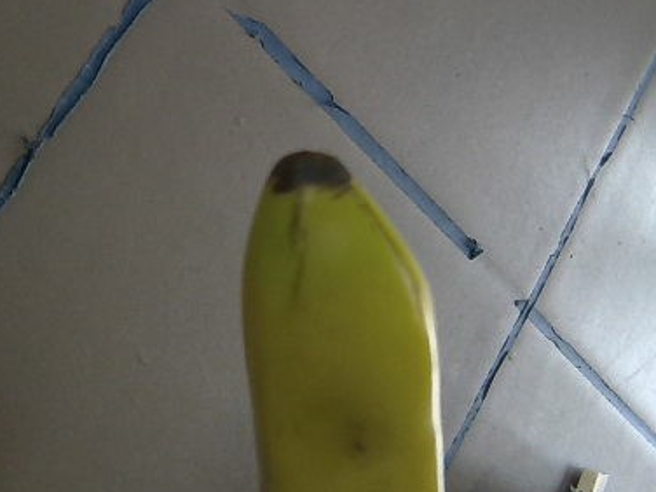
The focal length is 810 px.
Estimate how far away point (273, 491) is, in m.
0.152
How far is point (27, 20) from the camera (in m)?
0.324
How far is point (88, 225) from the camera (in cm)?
36.0
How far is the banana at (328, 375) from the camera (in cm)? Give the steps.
Real span ≈ 3.4 cm
Endpoints: (250, 379), (434, 370)
Span in the image = √((434 - 250)² + (379 - 370)²) = 184 px
Distance = focal length · real span / span in the image = 810 · 3.4 / 184 = 15.0 cm
